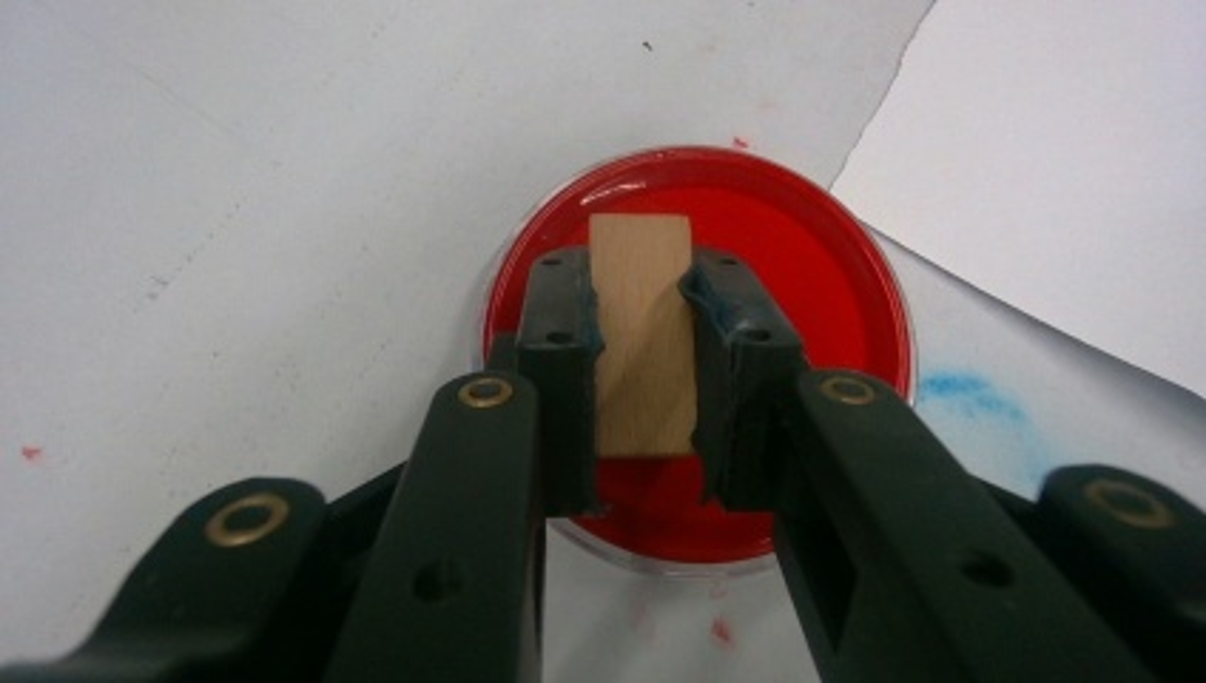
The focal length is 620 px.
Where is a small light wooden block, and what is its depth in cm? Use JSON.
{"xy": [638, 243], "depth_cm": 10.2}
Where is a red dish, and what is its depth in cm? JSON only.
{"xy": [763, 217], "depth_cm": 11.9}
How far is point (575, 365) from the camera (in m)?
0.081
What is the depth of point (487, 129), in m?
0.137
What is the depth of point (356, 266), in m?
0.129
